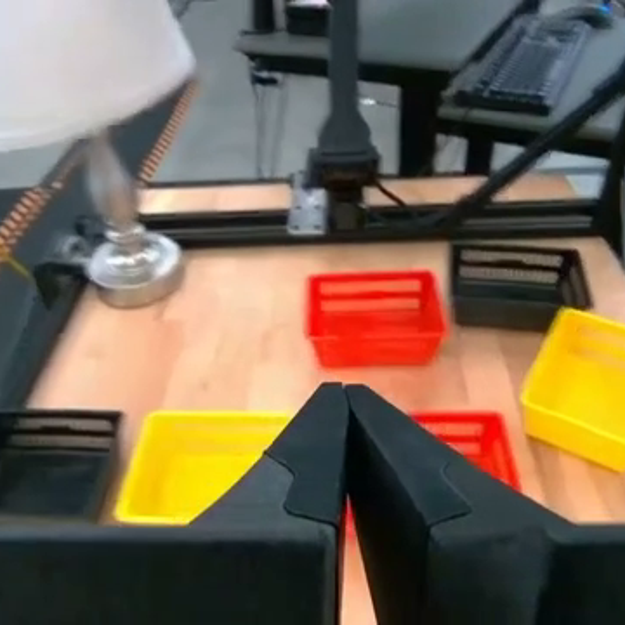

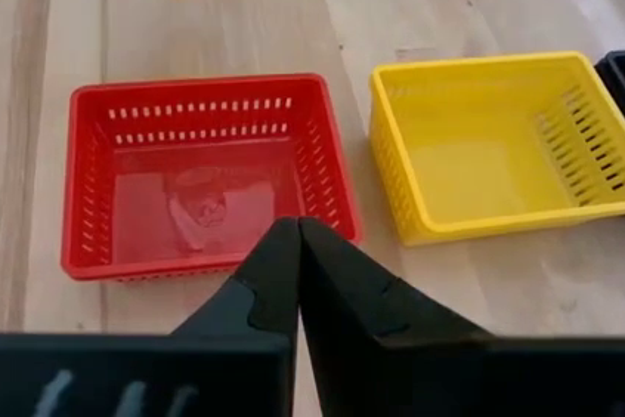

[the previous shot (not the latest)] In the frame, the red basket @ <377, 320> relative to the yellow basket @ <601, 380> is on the left.
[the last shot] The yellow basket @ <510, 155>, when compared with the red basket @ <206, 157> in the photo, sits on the right.
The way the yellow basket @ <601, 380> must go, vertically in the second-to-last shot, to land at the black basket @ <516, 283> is up.
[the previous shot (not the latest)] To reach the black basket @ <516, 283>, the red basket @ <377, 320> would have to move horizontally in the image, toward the right.
